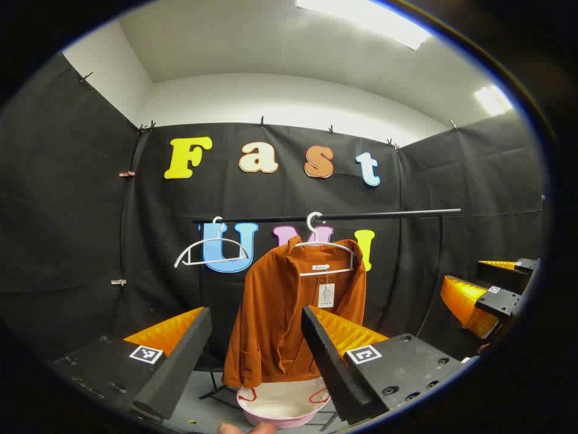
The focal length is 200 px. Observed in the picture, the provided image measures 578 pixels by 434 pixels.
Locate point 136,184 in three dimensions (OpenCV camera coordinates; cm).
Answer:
(-93.1, -24.4, 90.1)

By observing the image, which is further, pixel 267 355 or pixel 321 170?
pixel 321 170

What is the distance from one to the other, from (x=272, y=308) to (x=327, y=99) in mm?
2193

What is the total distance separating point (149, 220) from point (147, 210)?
75mm

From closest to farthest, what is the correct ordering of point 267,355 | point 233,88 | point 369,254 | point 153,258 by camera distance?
point 267,355
point 153,258
point 369,254
point 233,88

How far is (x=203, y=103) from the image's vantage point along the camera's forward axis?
1.479 m

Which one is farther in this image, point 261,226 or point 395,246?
point 395,246

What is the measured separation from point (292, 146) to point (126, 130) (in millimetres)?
1134

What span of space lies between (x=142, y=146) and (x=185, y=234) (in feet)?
2.513

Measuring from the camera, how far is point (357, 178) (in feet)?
4.067

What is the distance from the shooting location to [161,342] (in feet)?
0.232

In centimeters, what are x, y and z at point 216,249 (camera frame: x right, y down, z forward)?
(-39.0, 20.0, 97.5)

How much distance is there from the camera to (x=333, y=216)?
53.5cm

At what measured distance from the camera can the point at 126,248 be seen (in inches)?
31.98

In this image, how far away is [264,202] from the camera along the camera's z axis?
43.50 inches

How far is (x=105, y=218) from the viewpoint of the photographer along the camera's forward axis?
2.225ft

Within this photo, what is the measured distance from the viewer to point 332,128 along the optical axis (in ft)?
4.256

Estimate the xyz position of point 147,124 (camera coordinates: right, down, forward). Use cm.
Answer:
(-99.9, -80.3, 97.9)

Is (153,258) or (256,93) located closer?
(153,258)

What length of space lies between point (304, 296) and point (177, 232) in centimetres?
81.6

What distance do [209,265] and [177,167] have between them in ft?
2.294

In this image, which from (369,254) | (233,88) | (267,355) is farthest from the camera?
(233,88)

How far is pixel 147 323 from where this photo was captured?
78.4 cm
